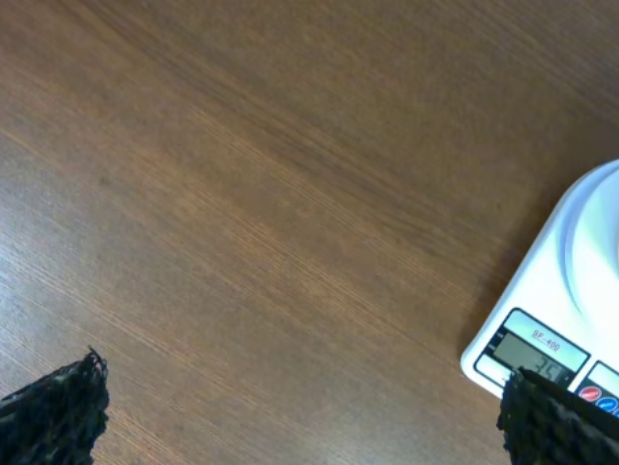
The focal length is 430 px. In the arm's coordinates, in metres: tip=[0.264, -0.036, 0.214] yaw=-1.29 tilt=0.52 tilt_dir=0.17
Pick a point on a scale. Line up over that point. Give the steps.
Scale: pixel (570, 329)
Spot straight below the gripper: (291, 302)
Gap right in the picture: about 0.202 m
Gap up in the picture: about -0.017 m
Picture right, in the arm's axes = (cos(yaw), sin(yaw)) = (cos(-1.29), sin(-1.29)) = (0.277, -0.961)
Picture up, in the arm's axes = (-sin(yaw), cos(yaw)) = (0.961, 0.277)
Move = gap right * picture right + gap up * picture up = 0.202 * (0.277, -0.961) + (-0.017) * (0.961, 0.277) = (0.040, -0.199) m
Goal = tip + move = (0.264, -0.036) + (0.040, -0.199) = (0.304, -0.235) m
Length of the move = sqrt(0.040^2 + (-0.199)^2) = 0.203 m
Lined up to begin with (within 0.02 m)? 0.203 >= 0.02, so no
